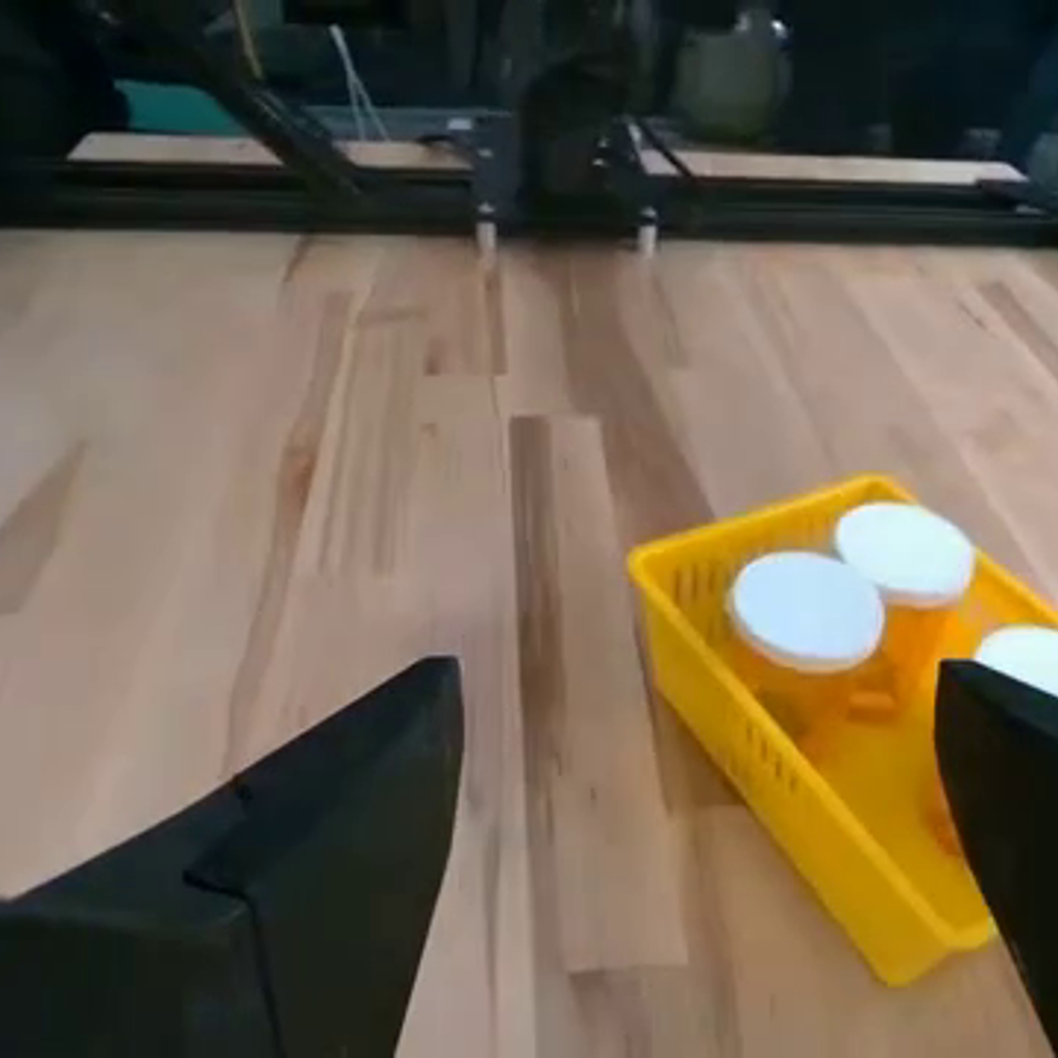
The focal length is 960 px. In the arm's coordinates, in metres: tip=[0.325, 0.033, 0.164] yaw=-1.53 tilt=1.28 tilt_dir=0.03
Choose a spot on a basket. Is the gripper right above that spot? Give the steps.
Basket: pixel (836, 809)
Going straight down, the gripper lands: below the picture
Gap right in the picture ~ 0.047 m
Gap up in the picture ~ 0.075 m
Picture right, in the arm's axes = (cos(yaw), sin(yaw)) = (cos(-1.53), sin(-1.53)) = (0.041, -0.999)
Picture up, in the arm's axes = (-sin(yaw), cos(yaw)) = (0.999, 0.041)
Move = gap right * picture right + gap up * picture up = 0.047 * (0.041, -0.999) + 0.075 * (0.999, 0.041) = (0.077, -0.044) m
New position = tip + move = (0.325, 0.033) + (0.077, -0.044) = (0.402, -0.011) m
Length of the move = sqrt(0.077**2 + (-0.044)**2) = 0.089 m
Lined up (within 0.02 m)? 0.089 >= 0.02, so no
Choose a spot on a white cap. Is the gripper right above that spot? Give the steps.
White cap: pixel (803, 603)
Going straight down, the gripper lands: below the picture
Gap right in the picture ~ 0.046 m
Gap up in the picture ~ 0.136 m
Picture right, in the arm's axes = (cos(yaw), sin(yaw)) = (cos(-1.53), sin(-1.53)) = (0.041, -0.999)
Picture up, in the arm's axes = (-sin(yaw), cos(yaw)) = (0.999, 0.041)
Move = gap right * picture right + gap up * picture up = 0.046 * (0.041, -0.999) + 0.136 * (0.999, 0.041) = (0.138, -0.040) m
New position = tip + move = (0.325, 0.033) + (0.138, -0.040) = (0.463, -0.007) m
Length of the move = sqrt(0.138**2 + (-0.040)**2) = 0.144 m
Lined up (within 0.02 m)? 0.144 >= 0.02, so no
